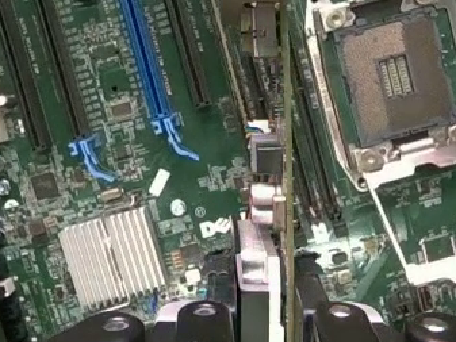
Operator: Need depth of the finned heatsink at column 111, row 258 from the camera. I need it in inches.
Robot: Approximately 10.3 inches.
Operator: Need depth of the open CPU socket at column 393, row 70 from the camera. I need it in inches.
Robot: Approximately 10.3 inches.
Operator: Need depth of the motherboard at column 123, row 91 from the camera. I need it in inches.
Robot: Approximately 10.3 inches.
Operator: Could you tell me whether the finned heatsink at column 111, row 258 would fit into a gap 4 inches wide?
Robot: yep
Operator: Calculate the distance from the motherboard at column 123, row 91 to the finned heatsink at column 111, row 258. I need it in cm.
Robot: Around 8.2 centimeters.
